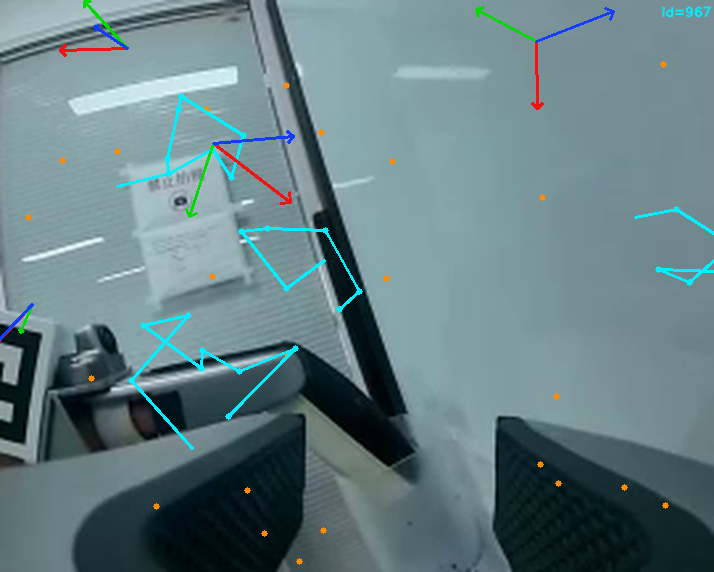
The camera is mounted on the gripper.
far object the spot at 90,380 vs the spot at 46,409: the spot at 90,380
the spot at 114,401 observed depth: 17 cm
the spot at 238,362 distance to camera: 19 cm
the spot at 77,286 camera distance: 119 cm
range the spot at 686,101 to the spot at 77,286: 149 cm
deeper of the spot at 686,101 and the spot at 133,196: the spot at 133,196
